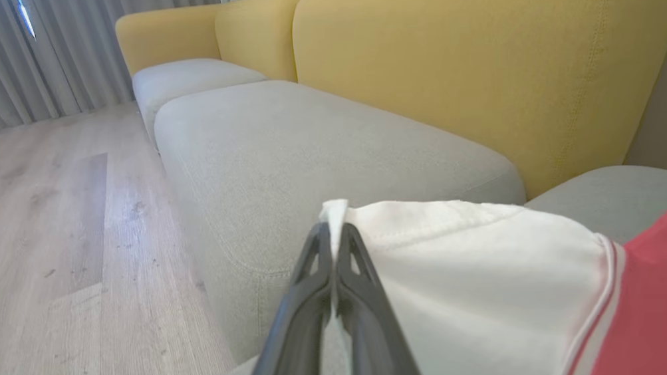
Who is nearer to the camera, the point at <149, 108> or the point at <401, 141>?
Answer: the point at <401, 141>
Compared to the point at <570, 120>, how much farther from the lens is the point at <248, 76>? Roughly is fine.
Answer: around 94 cm
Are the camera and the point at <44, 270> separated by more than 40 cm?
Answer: yes
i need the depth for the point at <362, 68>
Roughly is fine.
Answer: around 100 cm
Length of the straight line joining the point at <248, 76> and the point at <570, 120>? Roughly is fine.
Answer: around 130 cm
